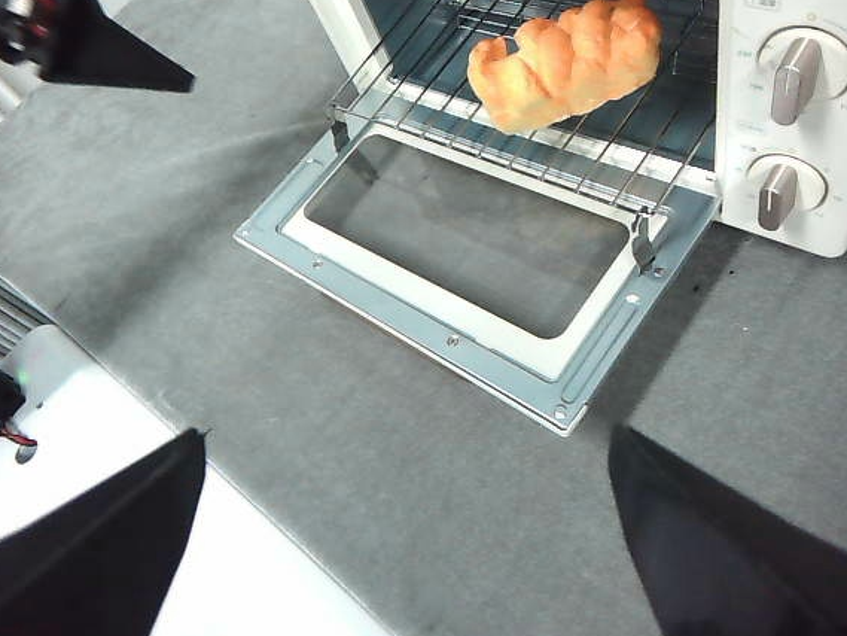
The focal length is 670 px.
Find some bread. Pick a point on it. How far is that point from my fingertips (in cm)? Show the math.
Where the fingertips would meet: pixel (411, 448), depth: about 12.3 cm
Bread: pixel (584, 58), depth: about 36.6 cm
Ahead = object depth - fingertip depth = 36.6 - 12.3 = 24.3 cm
Right of the fingertips: about 9.6 cm
Down from the fingertips: about -15.4 cm
Straight-line distance = sqrt(ahead^2 + right^2 + down^2) = sqrt(24.3^2 + 9.6^2 + (-15.4)^2) = 30.3 cm
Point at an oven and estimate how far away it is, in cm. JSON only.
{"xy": [515, 255], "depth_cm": 46.0}
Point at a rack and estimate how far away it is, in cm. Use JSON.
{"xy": [621, 154], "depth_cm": 40.7}
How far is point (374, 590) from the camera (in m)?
0.371
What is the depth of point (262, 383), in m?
0.470
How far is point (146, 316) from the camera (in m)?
0.541
